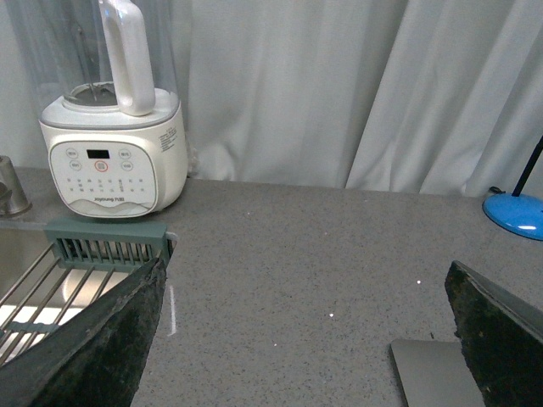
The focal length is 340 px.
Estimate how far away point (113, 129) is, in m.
0.47
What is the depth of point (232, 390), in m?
0.35
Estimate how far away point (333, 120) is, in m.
0.62
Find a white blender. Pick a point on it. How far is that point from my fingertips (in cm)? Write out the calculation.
Where the fingertips would meet: pixel (305, 269), depth ≈ 10.2 cm
White blender: pixel (110, 106), depth ≈ 50.9 cm
Forward = object depth - fingertip depth = 50.9 - 10.2 = 40.7 cm
Right of the fingertips ≈ -25.3 cm
Down from the fingertips ≈ -17.2 cm
Distance = sqrt(forward^2 + right^2 + down^2) = sqrt(40.7^2 + (-25.3)^2 + (-17.2)^2) = 50.9 cm
